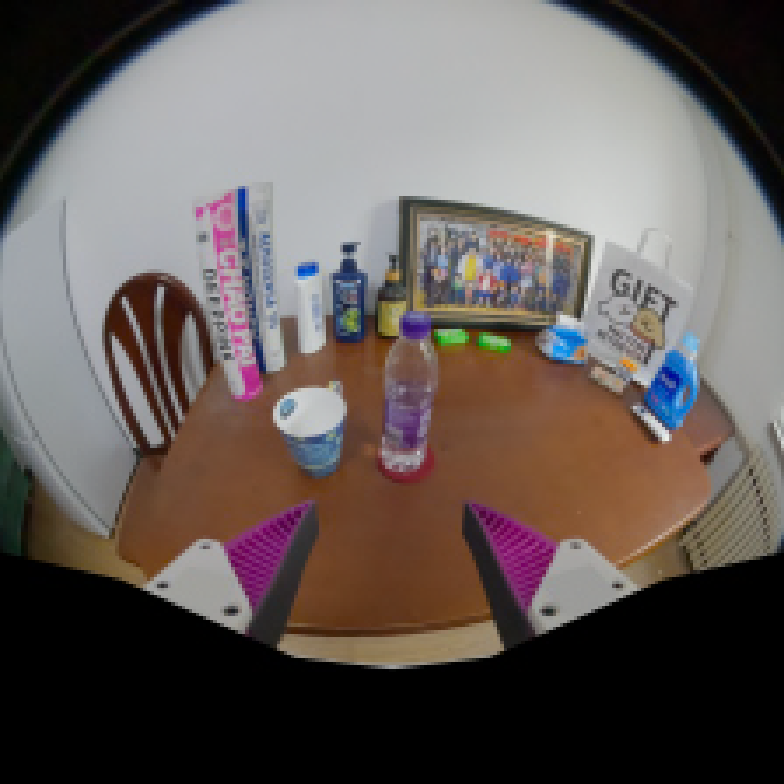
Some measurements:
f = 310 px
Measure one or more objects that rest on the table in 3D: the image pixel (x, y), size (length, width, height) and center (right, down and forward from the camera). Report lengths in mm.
1. blue white mug: [313, 421]; [95, 91, 108]; [-111, 65, 408] mm

